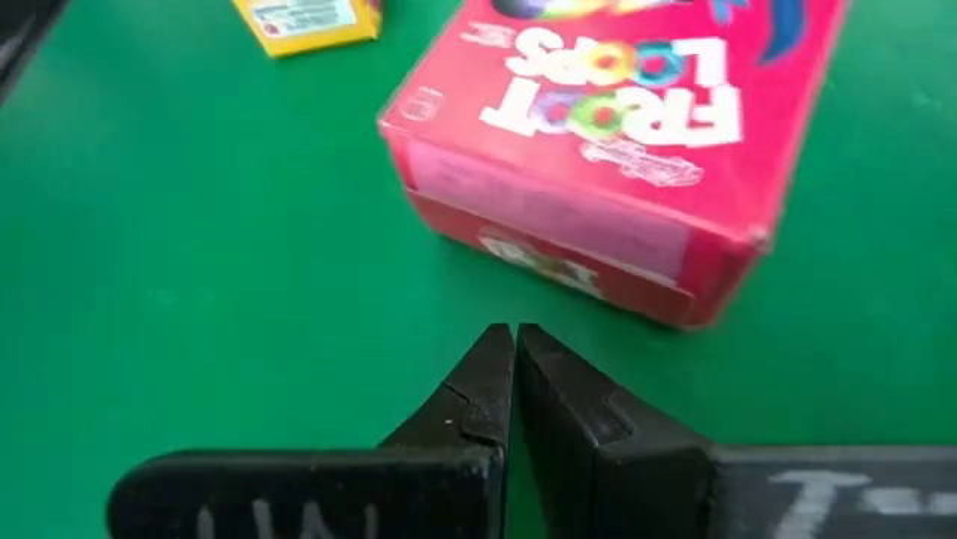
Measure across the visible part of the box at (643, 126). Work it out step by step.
True size ≈ 7.2 cm
Edges: (423, 56), (790, 173)
Apparent size = √((790 − 423)² + (173 − 56)²) = 385 px
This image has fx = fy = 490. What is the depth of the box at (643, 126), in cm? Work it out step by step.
Distance from the camera = focal length × true size / apparent size = 490 × 7.2 / 385 = 9.2 cm
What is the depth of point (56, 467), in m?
0.124
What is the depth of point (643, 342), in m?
0.107
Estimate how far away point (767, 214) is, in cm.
7.3
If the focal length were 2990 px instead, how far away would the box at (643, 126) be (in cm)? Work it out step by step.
Distance from the camera = focal length × true size / apparent size = 2990 × 7.2 / 385 = 55.9 cm
